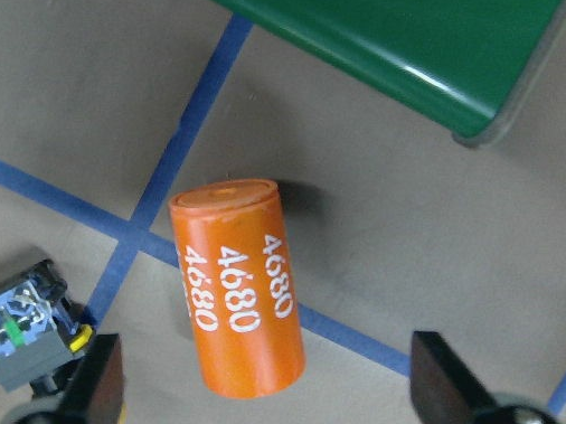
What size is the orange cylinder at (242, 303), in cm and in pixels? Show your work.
Physical size ≈ 8.7 cm
Endpoints: (220, 182), (259, 395)
Size in the image = sqrt((259 - 220)^2 + (395 - 182)^2) = 217 px
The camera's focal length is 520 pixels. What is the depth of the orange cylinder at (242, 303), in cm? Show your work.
Depth = focal length * physical size / size in the image = 520 * 8.7 / 217 = 20.8 cm
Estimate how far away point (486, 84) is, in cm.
17.0
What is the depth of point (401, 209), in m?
0.248
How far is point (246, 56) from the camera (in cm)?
23.0
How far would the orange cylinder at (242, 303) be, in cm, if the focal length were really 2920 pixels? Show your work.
Depth = focal length * physical size / size in the image = 2920 * 8.7 / 217 = 117.1 cm
